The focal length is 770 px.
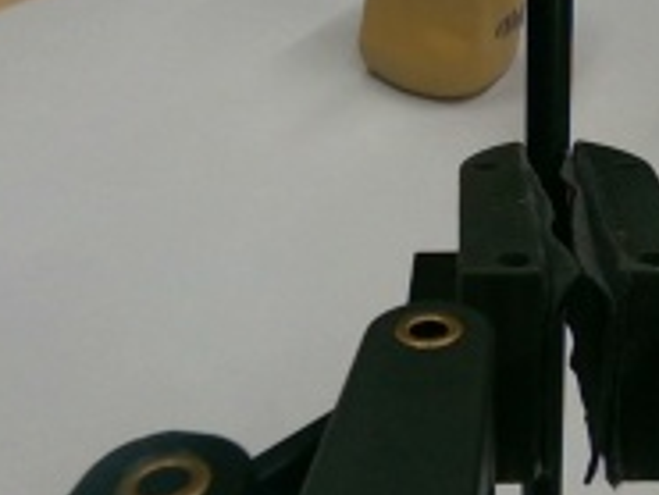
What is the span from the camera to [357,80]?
36.2cm

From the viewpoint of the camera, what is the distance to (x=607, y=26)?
1.348ft

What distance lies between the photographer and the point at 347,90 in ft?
1.16

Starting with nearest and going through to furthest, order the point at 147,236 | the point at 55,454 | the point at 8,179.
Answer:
the point at 55,454
the point at 147,236
the point at 8,179

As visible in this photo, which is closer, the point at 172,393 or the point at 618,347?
the point at 618,347

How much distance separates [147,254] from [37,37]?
16.7 centimetres

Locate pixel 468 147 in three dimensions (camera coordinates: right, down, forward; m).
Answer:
(0.059, -0.042, 0.321)

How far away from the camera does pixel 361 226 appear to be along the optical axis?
0.28 m

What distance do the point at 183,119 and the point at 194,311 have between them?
111 mm

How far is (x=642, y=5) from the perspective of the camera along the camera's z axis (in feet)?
1.42

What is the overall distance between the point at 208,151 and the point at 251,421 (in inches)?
5.19

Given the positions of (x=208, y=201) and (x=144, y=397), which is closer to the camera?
(x=144, y=397)

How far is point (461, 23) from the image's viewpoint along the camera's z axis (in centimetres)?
32.3

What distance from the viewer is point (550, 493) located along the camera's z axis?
0.10 metres

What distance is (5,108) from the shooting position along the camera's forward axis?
13.44 inches

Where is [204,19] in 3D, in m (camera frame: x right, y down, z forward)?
(-0.060, -0.114, 0.405)

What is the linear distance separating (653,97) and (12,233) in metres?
0.28
